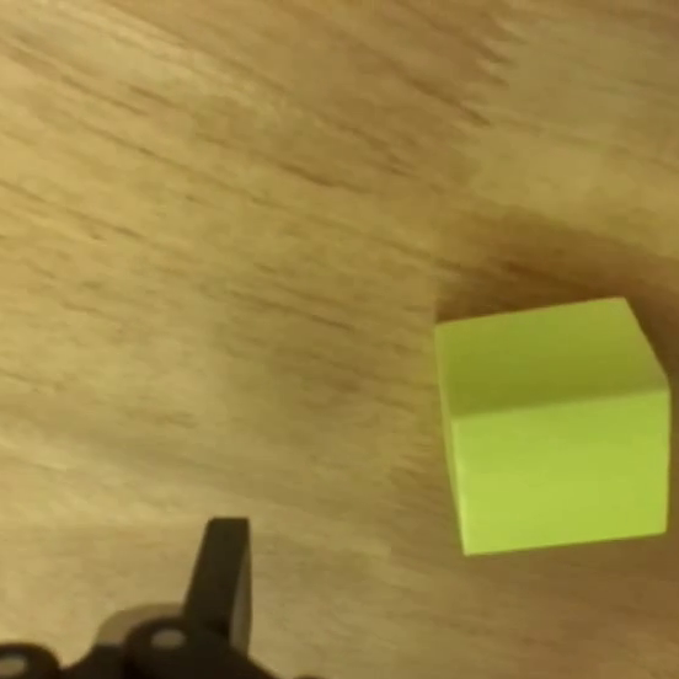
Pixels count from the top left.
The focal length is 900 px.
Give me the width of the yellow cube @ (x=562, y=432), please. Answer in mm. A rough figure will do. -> 35 millimetres
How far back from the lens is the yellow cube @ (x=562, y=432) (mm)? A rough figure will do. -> 140 millimetres
